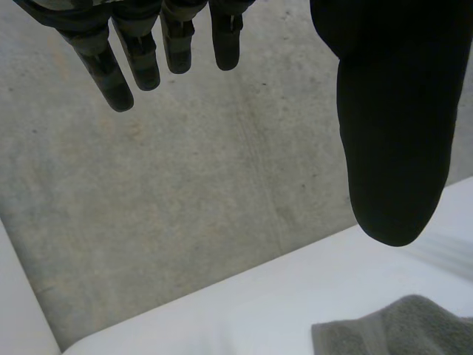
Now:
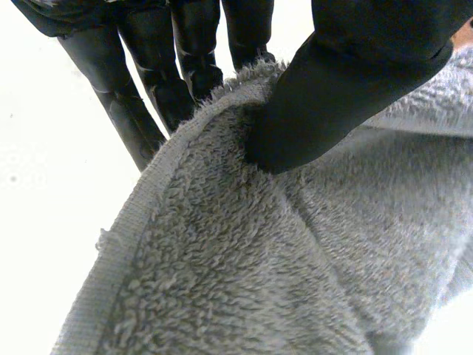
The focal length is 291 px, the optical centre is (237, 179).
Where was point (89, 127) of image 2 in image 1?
[252, 207]
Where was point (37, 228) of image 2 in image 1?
[208, 290]
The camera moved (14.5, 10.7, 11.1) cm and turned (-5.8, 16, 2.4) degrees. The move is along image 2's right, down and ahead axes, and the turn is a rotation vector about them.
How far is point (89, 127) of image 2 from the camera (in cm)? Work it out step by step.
In image 1: (252, 207)
Lens distortion: small
With the camera's turn undone = (252, 207) rotated by (5.8, -16, -2.4) degrees = (170, 179)
Shift in x = 170 - 89 = 81 px
Pixels from centre = 170 - 237 = -67 px
Depth = (focal length * move right - pixels from centre * move ahead) / shift = (291 * 14.5 - (-67) * 11.1) / 81 = (4219.5 - (-743.7)) / 81 = 4963.2 / 81 = 61.3 cm
